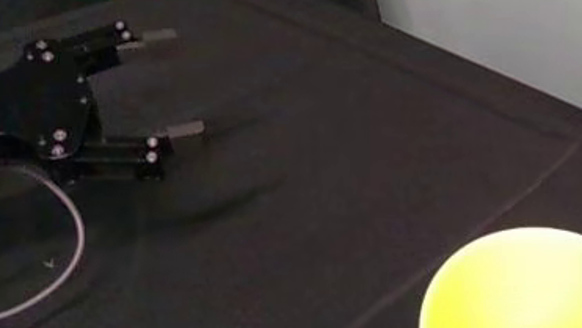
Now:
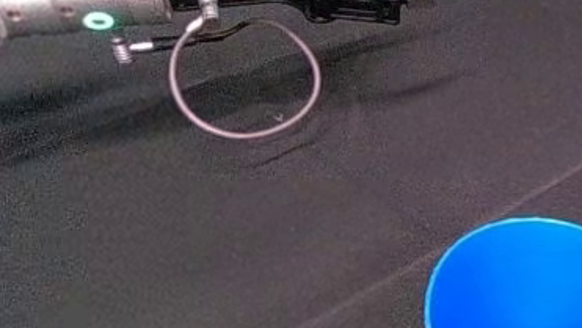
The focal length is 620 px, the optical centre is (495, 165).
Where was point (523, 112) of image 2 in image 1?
[322, 242]
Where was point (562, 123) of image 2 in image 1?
[360, 255]
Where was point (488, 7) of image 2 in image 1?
[309, 87]
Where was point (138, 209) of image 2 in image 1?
out of view
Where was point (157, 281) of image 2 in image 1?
out of view
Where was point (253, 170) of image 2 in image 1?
out of view
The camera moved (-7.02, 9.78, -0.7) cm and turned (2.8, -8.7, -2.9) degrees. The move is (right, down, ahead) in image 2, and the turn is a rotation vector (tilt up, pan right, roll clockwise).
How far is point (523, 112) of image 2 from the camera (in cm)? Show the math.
In image 1: (322, 242)
Lens distortion: small
Corrected for the turn = (322, 242) rotated by (-2.8, 8.7, 2.9) degrees = (415, 264)
Shift in y = 264 - 112 = 152 px
Pixels from centre = 264 - 165 = 99 px
Depth = (focal length · move down - pixels from centre · move ahead) / shift = (620 · 9.78 - 99 · (-0.7)) / 152 = (6063.6 - (-69.3)) / 152 = 6132.9 / 152 = 40.3 cm
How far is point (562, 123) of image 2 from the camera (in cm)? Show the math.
In image 1: (360, 255)
Lens distortion: small
Corrected for the turn = (360, 255) rotated by (-2.8, 8.7, 2.9) degrees = (450, 279)
Shift in y = 279 - 123 = 156 px
Pixels from centre = 279 - 165 = 114 px
Depth = (focal length · move down - pixels from centre · move ahead) / shift = (620 · 9.78 - 114 · (-0.7)) / 156 = (6063.6 - (-79.8)) / 156 = 6143.4 / 156 = 39.4 cm
